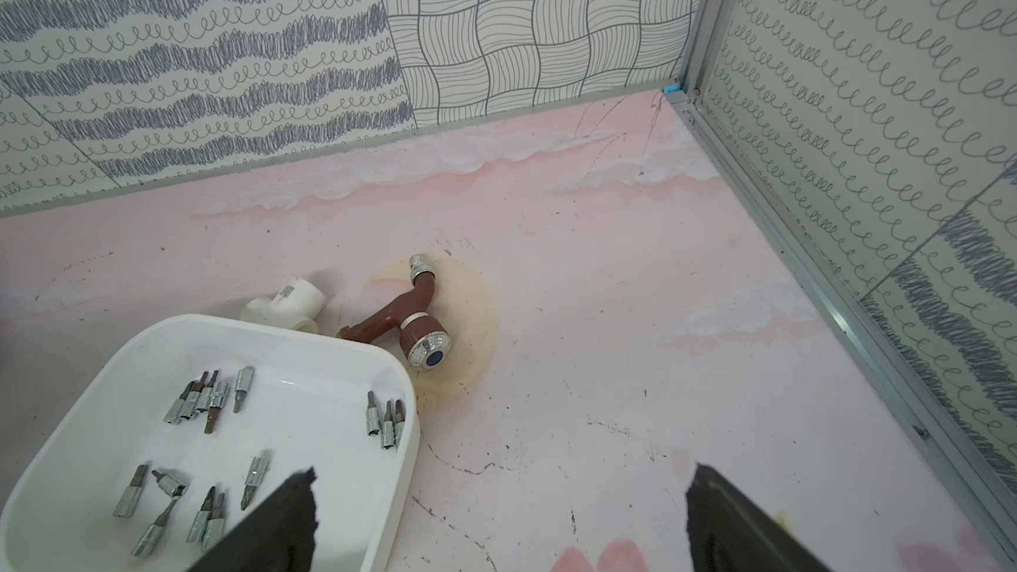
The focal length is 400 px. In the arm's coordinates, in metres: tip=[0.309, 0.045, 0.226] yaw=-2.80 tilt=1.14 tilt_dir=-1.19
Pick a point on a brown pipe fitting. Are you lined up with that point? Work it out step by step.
Brown pipe fitting: pixel (426, 340)
Spot straight below the gripper: (526, 561)
Offset right in the picture ~ -0.074 m
Offset up in the picture ~ 0.131 m
Picture right, in the arm's axes = (cos(yaw), sin(yaw)) = (cos(-2.80), sin(-2.80)) = (-0.942, -0.335)
Picture up, in the arm's axes = (-sin(yaw), cos(yaw)) = (0.335, -0.942)
Move = offset right * picture right + offset up * picture up = -0.074 * (-0.942, -0.335) + 0.131 * (0.335, -0.942) = (0.114, -0.099) m
Goal = tip + move = (0.309, 0.045) + (0.114, -0.099) = (0.423, -0.054) m
Distance to move = sqrt(0.114**2 + (-0.099)**2) = 0.151 m
Lined up (within 0.02 m)? 0.151 >= 0.02, so no
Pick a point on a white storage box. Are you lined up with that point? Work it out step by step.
White storage box: pixel (62, 545)
Spot straight below the gripper: (526, 561)
Offset right in the picture ~ -0.303 m
Offset up in the picture ~ 0.004 m
Picture right, in the arm's axes = (cos(yaw), sin(yaw)) = (cos(-2.80), sin(-2.80)) = (-0.942, -0.335)
Picture up, in the arm's axes = (-sin(yaw), cos(yaw)) = (0.335, -0.942)
Move = offset right * picture right + offset up * picture up = -0.303 * (-0.942, -0.335) + 0.004 * (0.335, -0.942) = (0.287, 0.098) m
Goal = tip + move = (0.309, 0.045) + (0.287, 0.098) = (0.596, 0.143) m
Distance to move = sqrt(0.287**2 + 0.098**2) = 0.303 m
Lined up (within 0.02 m)? 0.303 >= 0.02, so no
